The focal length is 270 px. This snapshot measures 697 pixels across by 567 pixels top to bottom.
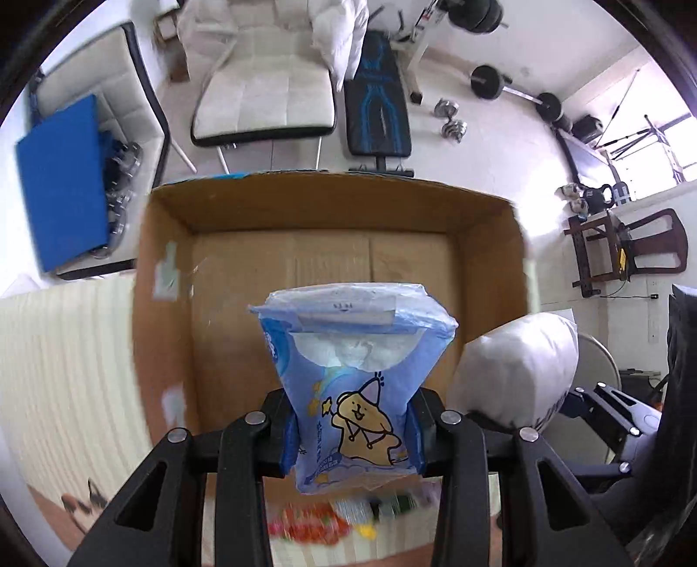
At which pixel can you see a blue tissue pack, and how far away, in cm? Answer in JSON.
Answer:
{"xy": [353, 379], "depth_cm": 8.4}

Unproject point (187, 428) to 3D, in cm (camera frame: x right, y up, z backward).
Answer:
(-15.6, -12.5, -19.7)

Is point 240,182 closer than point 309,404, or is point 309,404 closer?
point 309,404

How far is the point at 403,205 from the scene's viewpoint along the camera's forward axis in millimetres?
222

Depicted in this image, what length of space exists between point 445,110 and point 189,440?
158.8cm

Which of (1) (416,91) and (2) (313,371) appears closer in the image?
(2) (313,371)

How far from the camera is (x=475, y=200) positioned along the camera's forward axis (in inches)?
8.18

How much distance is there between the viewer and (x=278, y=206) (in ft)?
0.679

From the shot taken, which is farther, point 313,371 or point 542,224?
point 542,224

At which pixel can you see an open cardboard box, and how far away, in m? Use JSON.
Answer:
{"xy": [331, 261], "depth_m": 0.276}

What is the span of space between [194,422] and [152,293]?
13.9cm

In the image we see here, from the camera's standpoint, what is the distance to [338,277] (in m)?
0.277

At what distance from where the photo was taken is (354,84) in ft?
3.008

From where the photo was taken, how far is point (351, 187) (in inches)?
7.48

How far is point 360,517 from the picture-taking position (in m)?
0.255

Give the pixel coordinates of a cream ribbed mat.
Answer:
[74, 362]

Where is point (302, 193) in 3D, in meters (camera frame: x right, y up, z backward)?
(-0.037, 0.078, -0.192)

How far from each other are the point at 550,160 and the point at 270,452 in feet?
7.637

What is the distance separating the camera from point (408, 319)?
0.084 metres

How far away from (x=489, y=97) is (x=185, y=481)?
2.041 metres
